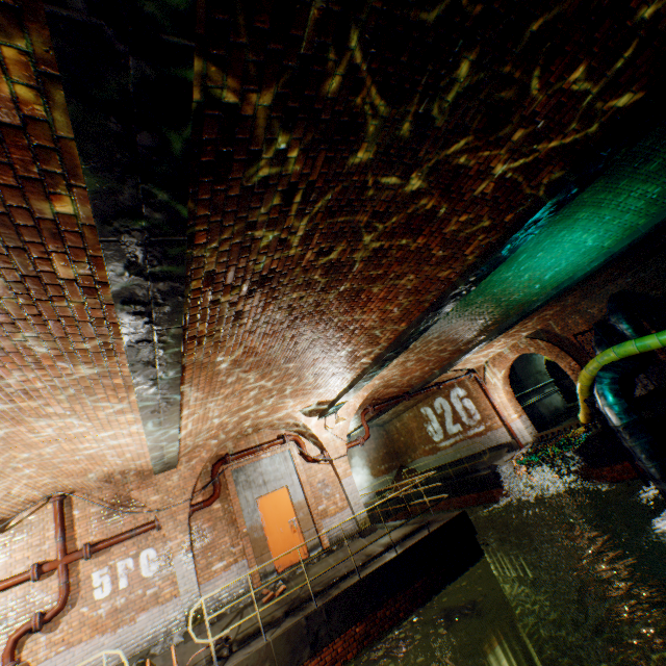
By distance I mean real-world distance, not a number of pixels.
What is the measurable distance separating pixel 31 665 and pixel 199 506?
165 inches

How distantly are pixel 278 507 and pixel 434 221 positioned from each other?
9.74 m

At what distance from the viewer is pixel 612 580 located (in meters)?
11.5

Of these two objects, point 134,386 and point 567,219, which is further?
point 567,219

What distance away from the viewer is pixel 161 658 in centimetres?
774

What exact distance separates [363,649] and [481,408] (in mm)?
12531

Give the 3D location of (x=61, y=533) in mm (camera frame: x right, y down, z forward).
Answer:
(-6761, 4996, 8305)

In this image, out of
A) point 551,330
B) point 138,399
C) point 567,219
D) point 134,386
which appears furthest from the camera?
point 551,330

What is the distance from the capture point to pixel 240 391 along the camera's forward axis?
7.22 metres

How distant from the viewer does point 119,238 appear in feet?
7.64

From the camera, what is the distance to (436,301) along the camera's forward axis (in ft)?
20.5

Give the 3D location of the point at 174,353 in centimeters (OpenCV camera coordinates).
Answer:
(-187, 24, 393)

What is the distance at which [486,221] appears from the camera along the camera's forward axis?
4684mm

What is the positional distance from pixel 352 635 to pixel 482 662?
3.64m

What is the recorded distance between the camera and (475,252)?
5.25 meters

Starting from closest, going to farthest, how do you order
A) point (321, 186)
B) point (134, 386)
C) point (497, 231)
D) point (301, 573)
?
1. point (321, 186)
2. point (134, 386)
3. point (497, 231)
4. point (301, 573)

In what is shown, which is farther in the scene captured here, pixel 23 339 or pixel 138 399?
pixel 138 399

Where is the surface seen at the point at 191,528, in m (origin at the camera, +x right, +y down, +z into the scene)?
(-4.01, 5.54, 9.46)

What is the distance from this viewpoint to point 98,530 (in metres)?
8.71

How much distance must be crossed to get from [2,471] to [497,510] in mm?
16949

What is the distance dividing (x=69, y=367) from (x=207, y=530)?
780 centimetres

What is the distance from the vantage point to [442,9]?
2.33 m

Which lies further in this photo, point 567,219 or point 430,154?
point 567,219
